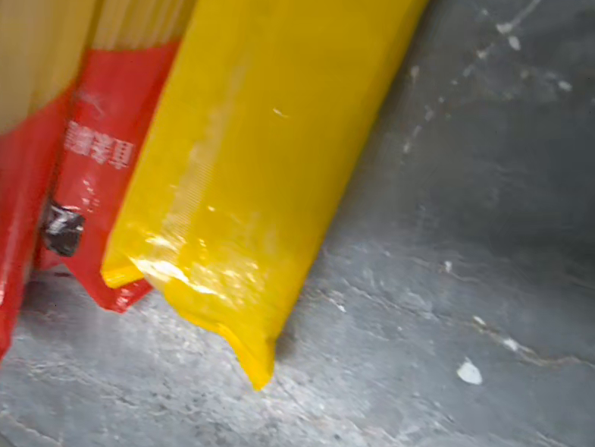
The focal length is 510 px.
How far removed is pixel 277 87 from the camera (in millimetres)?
191

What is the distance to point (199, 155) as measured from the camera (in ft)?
0.635

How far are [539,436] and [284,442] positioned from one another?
0.303 ft

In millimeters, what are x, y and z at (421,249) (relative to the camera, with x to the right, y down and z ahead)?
(44, 9, 213)

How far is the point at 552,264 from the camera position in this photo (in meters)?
0.203

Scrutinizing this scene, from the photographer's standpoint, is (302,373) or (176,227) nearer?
(176,227)

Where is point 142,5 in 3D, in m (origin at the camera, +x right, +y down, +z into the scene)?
(-0.064, -0.084, 0.200)

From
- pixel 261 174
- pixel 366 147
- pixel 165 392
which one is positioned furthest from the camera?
pixel 165 392

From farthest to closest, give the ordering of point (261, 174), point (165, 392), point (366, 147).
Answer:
point (165, 392), point (366, 147), point (261, 174)

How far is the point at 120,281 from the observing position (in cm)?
21.9

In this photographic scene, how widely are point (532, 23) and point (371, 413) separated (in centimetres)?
14.6

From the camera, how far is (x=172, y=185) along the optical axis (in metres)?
0.195

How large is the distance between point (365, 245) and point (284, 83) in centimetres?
7.0

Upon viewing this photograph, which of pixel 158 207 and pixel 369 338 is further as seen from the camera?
pixel 369 338

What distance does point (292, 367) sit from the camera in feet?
0.744

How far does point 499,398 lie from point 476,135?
0.290ft

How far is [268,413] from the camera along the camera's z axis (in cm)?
22.9

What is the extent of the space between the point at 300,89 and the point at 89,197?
0.098m

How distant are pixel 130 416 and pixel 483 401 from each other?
15.6cm

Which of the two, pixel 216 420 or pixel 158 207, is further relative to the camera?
pixel 216 420

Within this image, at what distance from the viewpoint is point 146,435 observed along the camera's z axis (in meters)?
0.244

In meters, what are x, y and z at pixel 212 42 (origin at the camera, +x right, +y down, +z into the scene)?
(-0.034, -0.065, 0.193)

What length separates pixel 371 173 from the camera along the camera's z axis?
0.217 meters
